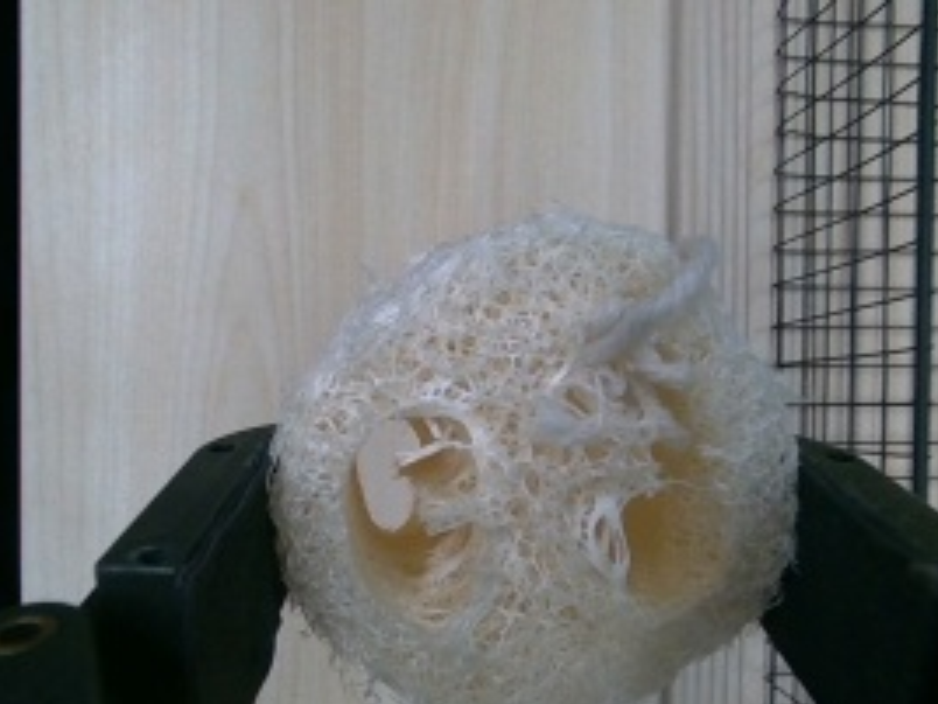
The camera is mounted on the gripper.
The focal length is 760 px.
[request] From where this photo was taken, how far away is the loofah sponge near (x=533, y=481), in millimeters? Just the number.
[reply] 80
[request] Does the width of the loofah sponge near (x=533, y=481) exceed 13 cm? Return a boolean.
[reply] false
